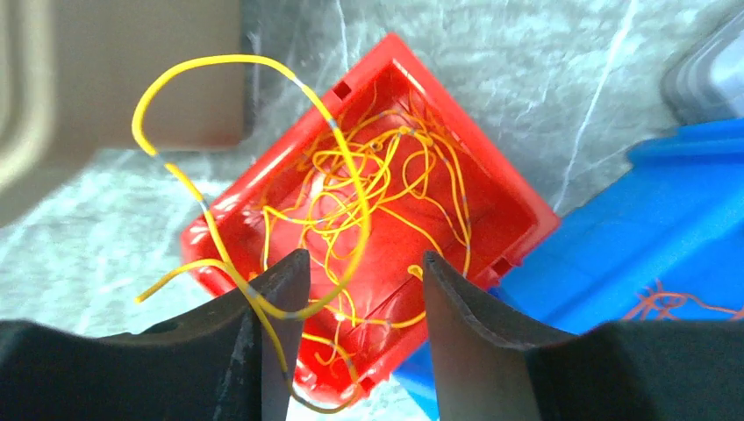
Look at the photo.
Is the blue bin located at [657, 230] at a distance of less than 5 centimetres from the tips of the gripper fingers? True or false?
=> False
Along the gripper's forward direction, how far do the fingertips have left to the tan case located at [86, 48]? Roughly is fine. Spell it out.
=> One centimetre
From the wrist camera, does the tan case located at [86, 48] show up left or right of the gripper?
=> Left
